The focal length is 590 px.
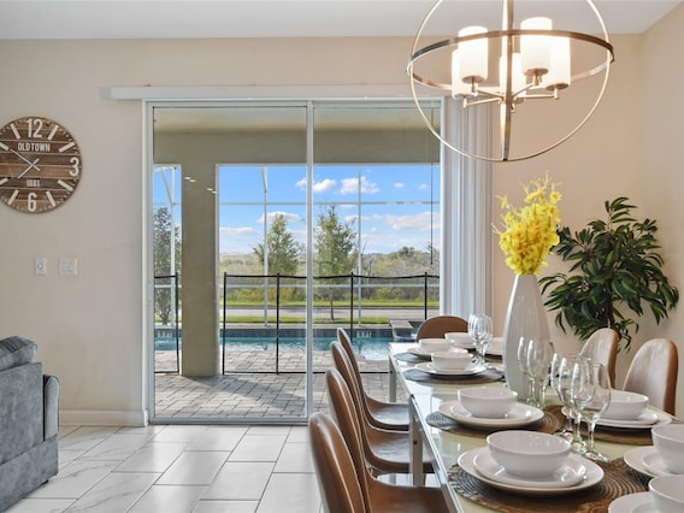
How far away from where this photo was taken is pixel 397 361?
2.75 meters

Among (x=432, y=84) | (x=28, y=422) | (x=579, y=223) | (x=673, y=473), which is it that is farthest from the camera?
(x=579, y=223)

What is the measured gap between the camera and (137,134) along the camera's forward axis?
4.42 metres

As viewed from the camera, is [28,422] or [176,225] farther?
[176,225]

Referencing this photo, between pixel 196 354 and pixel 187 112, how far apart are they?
187cm

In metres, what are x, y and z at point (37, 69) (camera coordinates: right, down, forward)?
(-2.28, -1.40, 4.44)

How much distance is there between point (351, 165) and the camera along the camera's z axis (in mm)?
4500

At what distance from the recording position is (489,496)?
1.18 m

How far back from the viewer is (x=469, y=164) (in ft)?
14.1

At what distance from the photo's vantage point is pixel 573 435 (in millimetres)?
1551

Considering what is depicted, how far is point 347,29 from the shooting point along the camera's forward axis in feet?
13.8

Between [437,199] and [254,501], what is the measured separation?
99.6 inches

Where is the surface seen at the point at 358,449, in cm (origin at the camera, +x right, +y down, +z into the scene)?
(5, 54, 165)

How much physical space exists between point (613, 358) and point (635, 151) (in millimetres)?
2262

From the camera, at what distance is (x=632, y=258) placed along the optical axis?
3817mm

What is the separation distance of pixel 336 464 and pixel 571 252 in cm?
351

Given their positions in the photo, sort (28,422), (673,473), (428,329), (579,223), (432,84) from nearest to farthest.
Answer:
(673,473) → (432,84) → (28,422) → (428,329) → (579,223)

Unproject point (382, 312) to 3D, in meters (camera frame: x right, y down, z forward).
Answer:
(0.31, 0.43, 4.56)

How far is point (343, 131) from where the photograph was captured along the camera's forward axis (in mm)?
4488

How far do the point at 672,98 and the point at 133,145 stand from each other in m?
3.74

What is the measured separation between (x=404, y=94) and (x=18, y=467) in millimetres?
3318

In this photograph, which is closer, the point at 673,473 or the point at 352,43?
the point at 673,473
